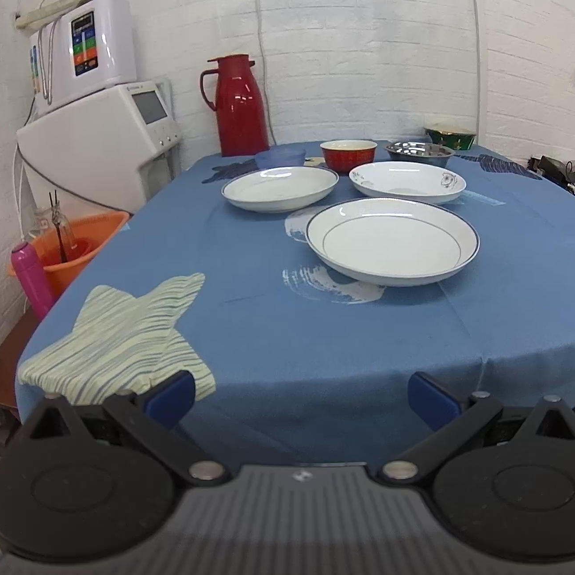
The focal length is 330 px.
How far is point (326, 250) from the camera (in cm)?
33.9
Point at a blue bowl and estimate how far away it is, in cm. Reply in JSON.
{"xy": [266, 160], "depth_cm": 57.6}
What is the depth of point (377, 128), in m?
0.92
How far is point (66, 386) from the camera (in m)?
0.22
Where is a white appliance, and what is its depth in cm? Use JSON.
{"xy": [104, 146], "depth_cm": 67.7}
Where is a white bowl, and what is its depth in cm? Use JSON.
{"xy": [406, 180], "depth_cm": 51.8}
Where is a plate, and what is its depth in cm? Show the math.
Position in the image: (274, 182)
Edge pixels: (223, 196), (336, 183)
Size in the image = sqrt((336 - 223)**2 + (196 - 183)**2) = 114 px
True size ~ 17.2 cm
Distance from the camera = focal length * true size / size in the image = 330 * 17.2 / 114 = 49.8 cm
